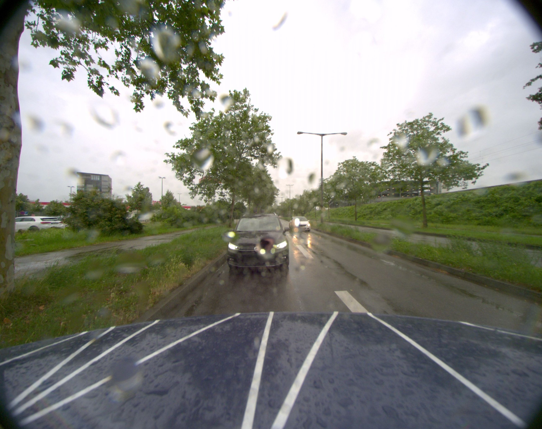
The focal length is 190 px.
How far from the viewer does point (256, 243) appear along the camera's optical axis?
5.17 metres

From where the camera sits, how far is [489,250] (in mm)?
5268

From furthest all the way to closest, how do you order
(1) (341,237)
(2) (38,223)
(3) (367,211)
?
1. (3) (367,211)
2. (2) (38,223)
3. (1) (341,237)

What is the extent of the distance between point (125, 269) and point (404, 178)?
23.8 metres

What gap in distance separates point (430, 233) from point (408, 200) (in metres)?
34.2

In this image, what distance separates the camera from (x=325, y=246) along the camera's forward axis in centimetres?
964

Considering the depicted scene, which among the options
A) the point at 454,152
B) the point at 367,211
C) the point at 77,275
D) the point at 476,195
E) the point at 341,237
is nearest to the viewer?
the point at 77,275

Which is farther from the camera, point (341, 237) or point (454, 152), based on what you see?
point (454, 152)

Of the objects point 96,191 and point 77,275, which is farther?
point 96,191

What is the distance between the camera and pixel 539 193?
21640mm

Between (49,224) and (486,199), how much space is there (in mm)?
48757

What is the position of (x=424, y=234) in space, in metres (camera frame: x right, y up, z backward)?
(12.32, -1.43, -15.42)

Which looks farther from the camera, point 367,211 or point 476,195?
point 367,211

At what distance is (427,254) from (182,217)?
23.7 m

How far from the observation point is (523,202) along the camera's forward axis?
21.6 m

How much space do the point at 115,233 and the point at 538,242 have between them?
25.0 m

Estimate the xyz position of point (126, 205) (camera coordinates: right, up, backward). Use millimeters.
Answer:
(-10641, 816, -13907)

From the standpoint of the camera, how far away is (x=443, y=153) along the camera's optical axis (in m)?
15.2

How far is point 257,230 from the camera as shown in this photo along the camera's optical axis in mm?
8381

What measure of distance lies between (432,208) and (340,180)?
59.2 ft

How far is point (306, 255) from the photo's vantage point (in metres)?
7.69

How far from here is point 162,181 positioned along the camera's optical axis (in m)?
52.7

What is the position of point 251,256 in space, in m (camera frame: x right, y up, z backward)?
(-0.53, -1.03, -4.96)
